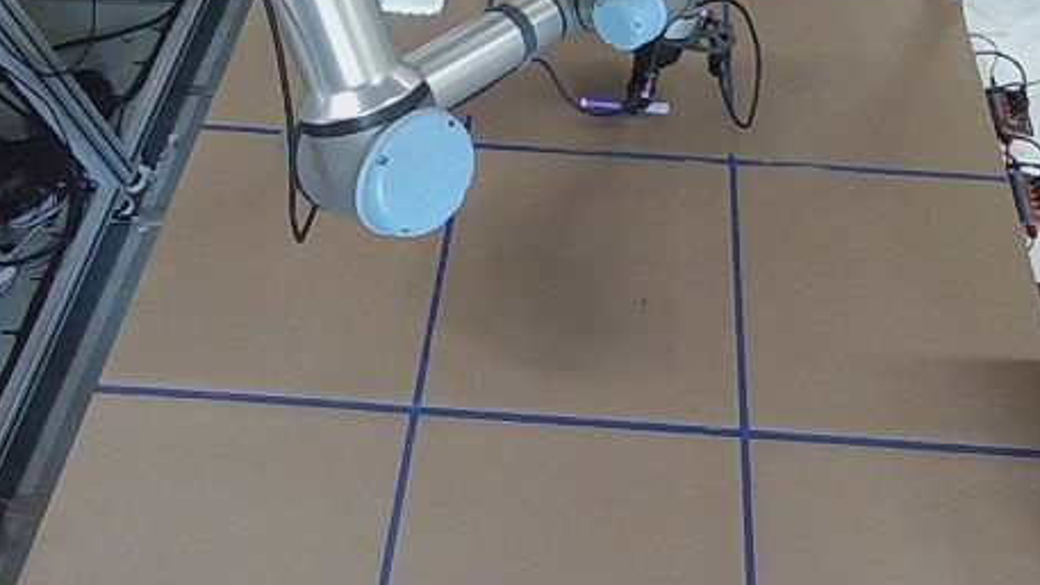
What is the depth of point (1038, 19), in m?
1.56
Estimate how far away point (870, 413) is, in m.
1.02
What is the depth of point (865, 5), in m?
1.43
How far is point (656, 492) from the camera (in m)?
0.97
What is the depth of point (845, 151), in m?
1.25
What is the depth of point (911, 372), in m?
1.05
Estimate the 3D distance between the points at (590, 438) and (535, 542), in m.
0.13
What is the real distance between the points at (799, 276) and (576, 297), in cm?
30.3
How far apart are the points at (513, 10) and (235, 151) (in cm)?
51.6
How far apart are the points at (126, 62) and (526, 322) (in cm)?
177.3
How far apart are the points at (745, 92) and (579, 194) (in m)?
0.33
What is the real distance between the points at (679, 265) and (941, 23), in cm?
65.4
